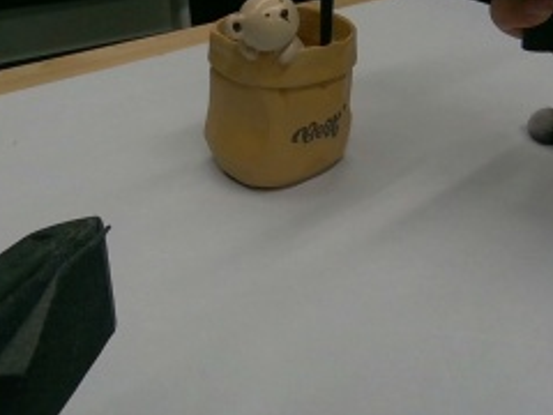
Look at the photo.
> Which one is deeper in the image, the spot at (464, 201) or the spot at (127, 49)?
spot at (127, 49)
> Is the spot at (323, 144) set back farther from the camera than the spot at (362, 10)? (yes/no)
no
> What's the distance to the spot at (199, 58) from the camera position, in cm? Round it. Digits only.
44
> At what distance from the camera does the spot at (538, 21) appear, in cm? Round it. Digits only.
23
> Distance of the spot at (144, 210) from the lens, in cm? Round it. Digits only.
27
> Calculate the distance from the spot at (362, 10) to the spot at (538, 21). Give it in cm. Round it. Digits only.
35
